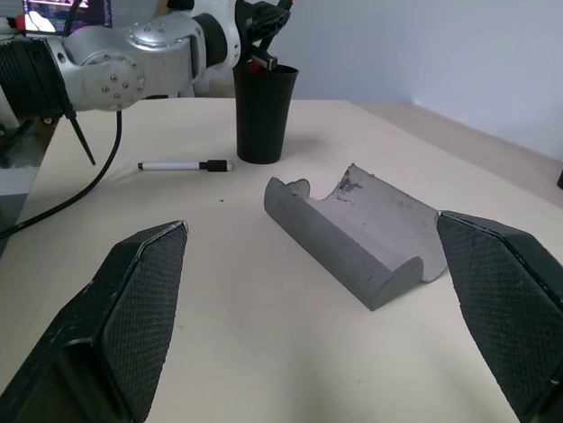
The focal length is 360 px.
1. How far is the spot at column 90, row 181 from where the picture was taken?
14.8 in
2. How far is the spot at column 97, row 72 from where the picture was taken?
10.8 in
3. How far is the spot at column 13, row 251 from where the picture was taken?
10.7 in
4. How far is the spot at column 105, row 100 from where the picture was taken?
11.5 in
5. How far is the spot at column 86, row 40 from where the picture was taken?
10.8 in
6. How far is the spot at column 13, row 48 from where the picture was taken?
10.0 in
